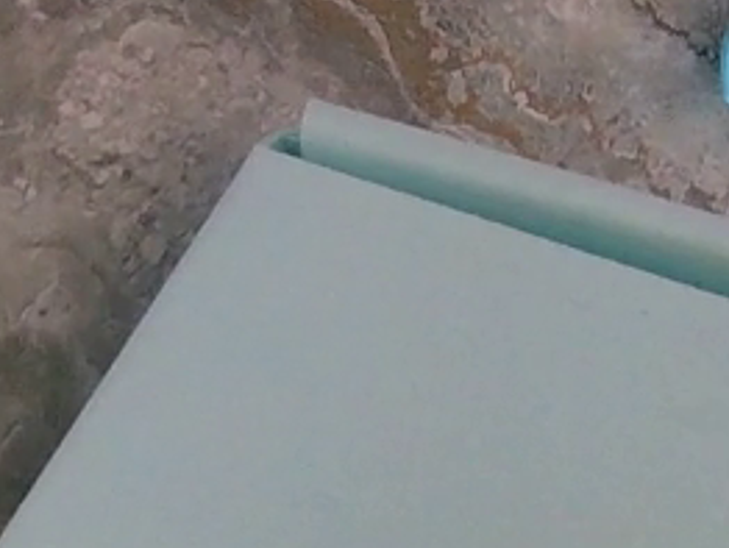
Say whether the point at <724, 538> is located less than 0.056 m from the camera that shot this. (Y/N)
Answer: N
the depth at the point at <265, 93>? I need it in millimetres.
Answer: 158 mm
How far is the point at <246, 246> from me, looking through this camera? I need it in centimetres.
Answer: 13.4 cm
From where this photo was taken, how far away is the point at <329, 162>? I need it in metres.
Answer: 0.145 m
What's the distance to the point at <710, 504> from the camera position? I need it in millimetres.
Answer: 110 mm
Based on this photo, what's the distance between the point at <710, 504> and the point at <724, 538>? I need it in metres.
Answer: 0.004 m
